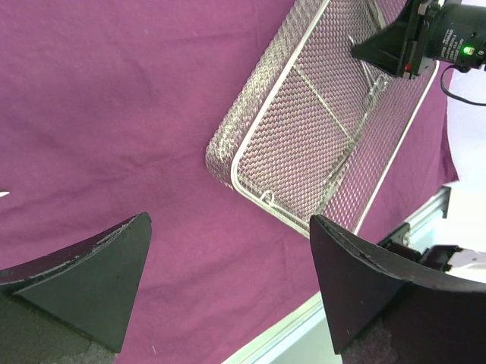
Prompt: Tell me how much farther the gripper must advance to line up with the cloth at [118, 90].
Response: Roughly 5.7 inches

Prompt: Relative to my fingertips, how far to the side is the cloth at [118, 90]?
Response: Left 4.1 inches

